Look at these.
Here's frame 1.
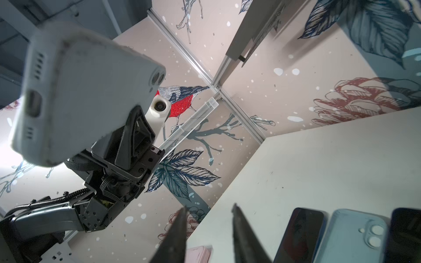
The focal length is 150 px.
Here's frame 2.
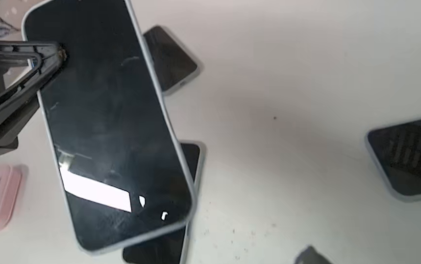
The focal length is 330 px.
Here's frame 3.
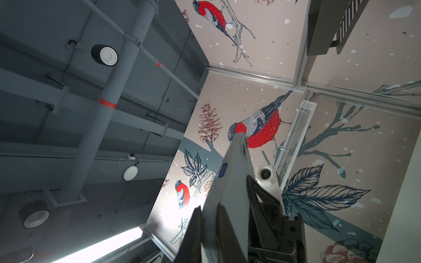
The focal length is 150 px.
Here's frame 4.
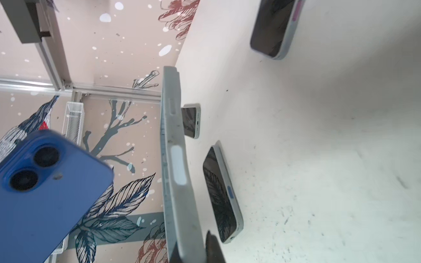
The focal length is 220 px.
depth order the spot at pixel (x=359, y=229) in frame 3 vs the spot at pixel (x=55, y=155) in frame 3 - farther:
The spot at pixel (x=55, y=155) in frame 3
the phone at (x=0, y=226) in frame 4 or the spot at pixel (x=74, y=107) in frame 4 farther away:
The spot at pixel (x=74, y=107) in frame 4
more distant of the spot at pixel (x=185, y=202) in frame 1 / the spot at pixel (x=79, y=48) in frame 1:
The spot at pixel (x=185, y=202) in frame 1
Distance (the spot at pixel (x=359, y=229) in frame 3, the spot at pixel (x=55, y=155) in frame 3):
2.545 meters
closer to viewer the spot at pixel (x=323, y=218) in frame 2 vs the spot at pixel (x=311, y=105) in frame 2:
The spot at pixel (x=323, y=218) in frame 2
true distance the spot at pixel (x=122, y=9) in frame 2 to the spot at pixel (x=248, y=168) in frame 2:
0.274 meters
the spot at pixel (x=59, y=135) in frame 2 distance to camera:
0.188 meters
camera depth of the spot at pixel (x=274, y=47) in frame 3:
0.601 meters
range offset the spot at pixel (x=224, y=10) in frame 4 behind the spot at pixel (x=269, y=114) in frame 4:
0.131 meters
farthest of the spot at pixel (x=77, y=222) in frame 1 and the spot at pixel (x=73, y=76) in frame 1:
The spot at pixel (x=77, y=222) in frame 1
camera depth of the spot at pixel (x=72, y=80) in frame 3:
1.935 meters
